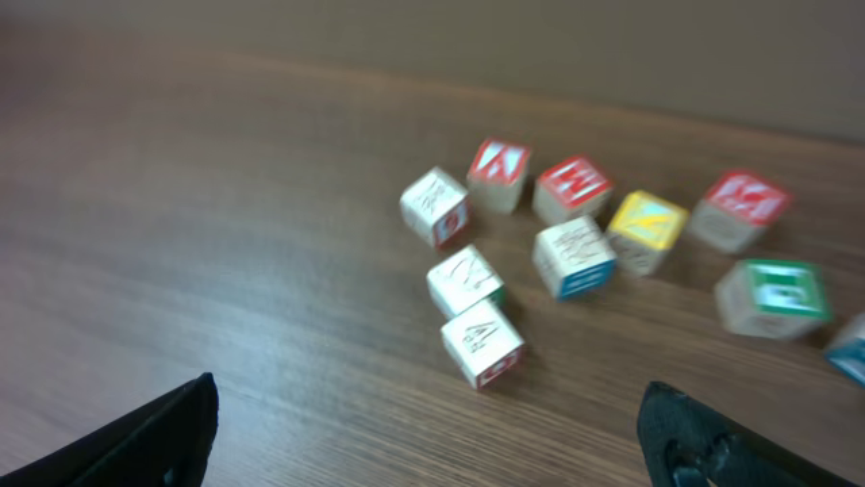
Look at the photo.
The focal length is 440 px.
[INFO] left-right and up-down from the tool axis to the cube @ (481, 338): 1.0 inches right, 2.5 inches down
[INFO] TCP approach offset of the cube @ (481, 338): 4.2 inches
